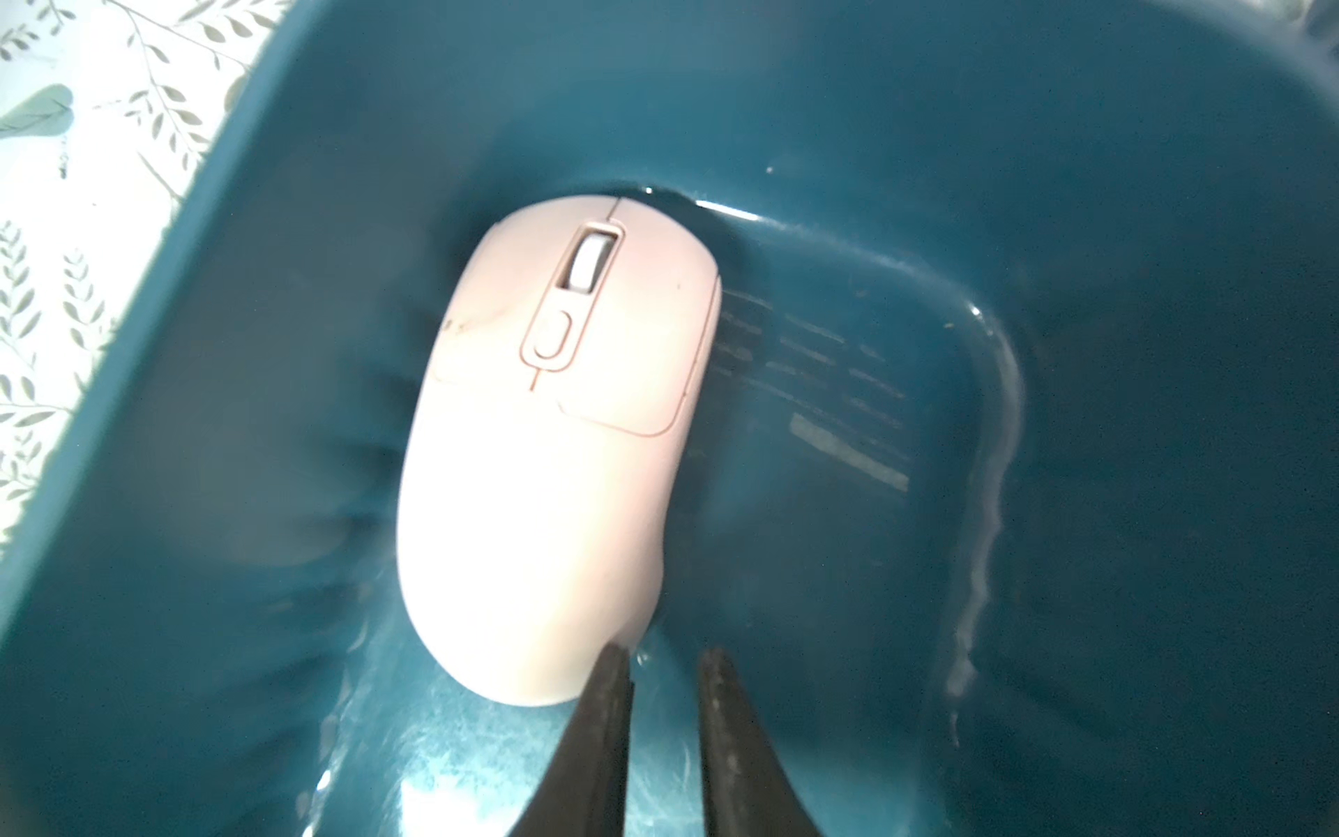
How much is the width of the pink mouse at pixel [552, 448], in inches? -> 2.1 inches
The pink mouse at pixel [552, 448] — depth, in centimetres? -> 9.1 centimetres
